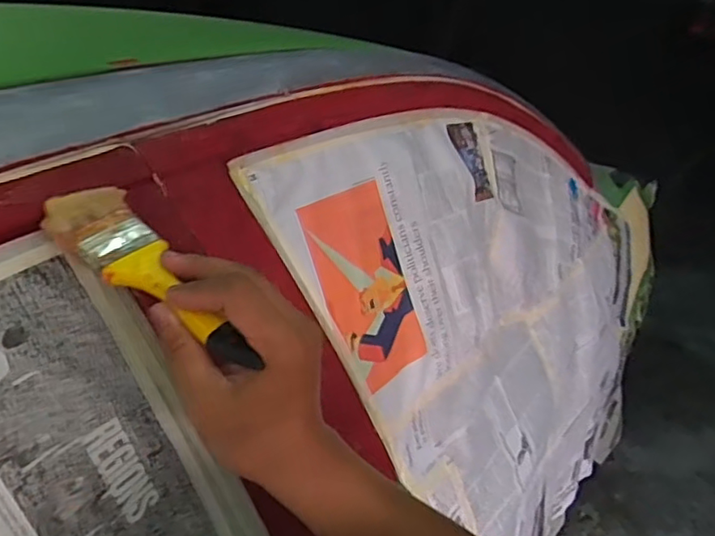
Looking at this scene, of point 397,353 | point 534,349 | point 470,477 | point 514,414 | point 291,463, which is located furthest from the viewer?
point 534,349

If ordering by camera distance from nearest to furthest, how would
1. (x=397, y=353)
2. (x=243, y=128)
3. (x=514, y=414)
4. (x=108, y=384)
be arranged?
1. (x=108, y=384)
2. (x=243, y=128)
3. (x=397, y=353)
4. (x=514, y=414)

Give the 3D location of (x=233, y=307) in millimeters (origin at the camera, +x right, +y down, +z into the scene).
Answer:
(-66, 21, 314)

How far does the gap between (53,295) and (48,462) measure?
0.104 metres

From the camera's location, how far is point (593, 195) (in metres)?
1.464

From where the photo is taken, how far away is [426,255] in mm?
701

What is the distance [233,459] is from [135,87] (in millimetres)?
296

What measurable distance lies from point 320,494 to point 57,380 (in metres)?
0.181

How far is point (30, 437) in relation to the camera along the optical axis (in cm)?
35.6

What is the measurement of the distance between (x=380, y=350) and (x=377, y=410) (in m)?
0.064

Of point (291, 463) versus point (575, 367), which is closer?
point (291, 463)

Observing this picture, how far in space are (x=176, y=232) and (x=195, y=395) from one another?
161 millimetres

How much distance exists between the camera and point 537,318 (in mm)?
1002

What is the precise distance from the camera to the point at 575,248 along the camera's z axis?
1.225 metres

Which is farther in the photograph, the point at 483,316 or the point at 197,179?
the point at 483,316

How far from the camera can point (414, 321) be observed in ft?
2.240

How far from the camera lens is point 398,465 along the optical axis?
657mm

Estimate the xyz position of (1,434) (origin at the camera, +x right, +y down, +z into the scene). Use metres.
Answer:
(-0.209, 0.098, 0.344)

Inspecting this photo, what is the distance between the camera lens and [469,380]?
773 millimetres

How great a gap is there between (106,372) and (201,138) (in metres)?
0.199

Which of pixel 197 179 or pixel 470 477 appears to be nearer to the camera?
pixel 197 179

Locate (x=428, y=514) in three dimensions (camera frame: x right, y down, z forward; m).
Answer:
(0.048, 0.165, 0.395)

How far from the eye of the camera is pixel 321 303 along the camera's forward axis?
0.564 meters
